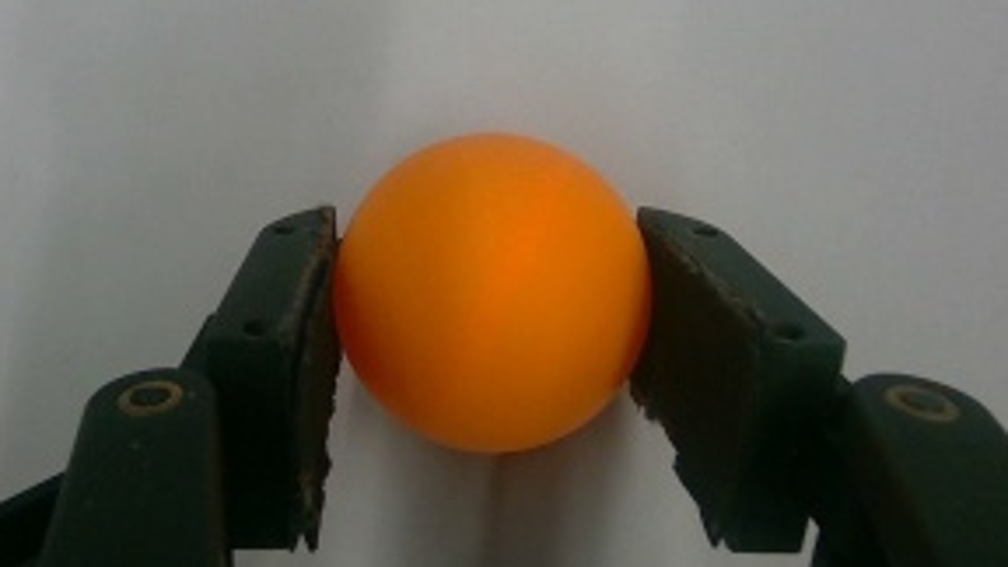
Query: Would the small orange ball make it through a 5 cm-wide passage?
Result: Yes.
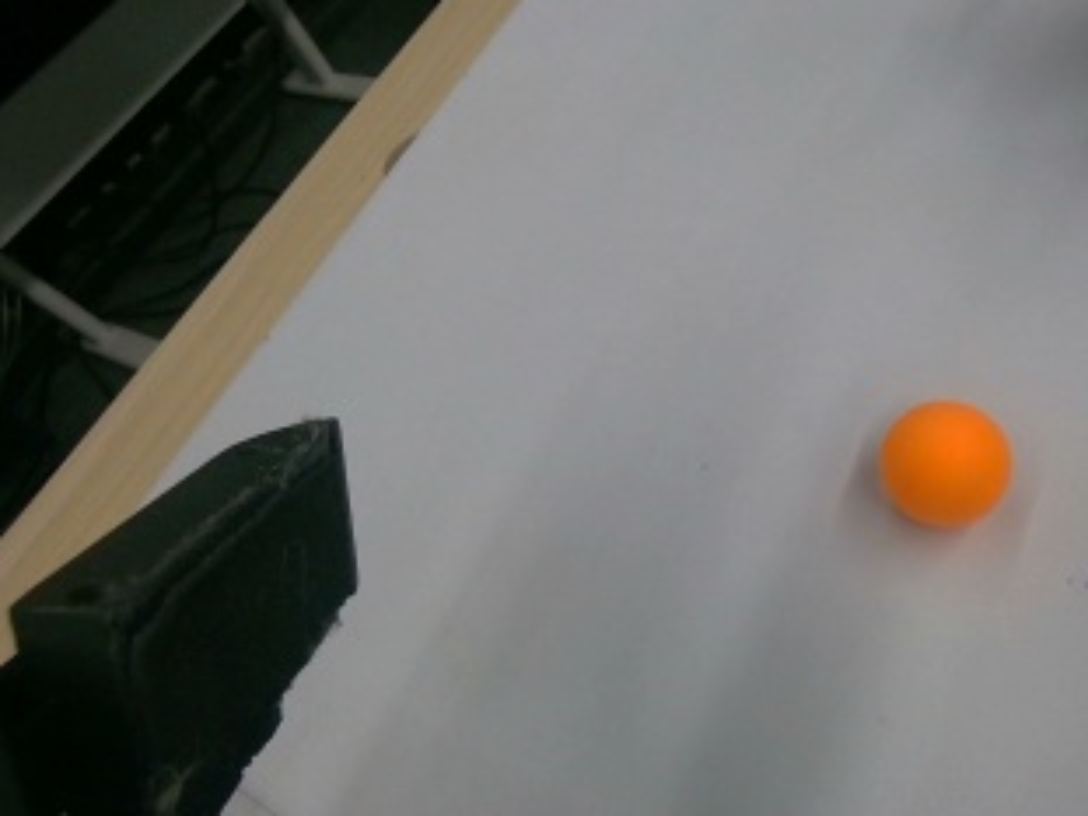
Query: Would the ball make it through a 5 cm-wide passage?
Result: Yes.
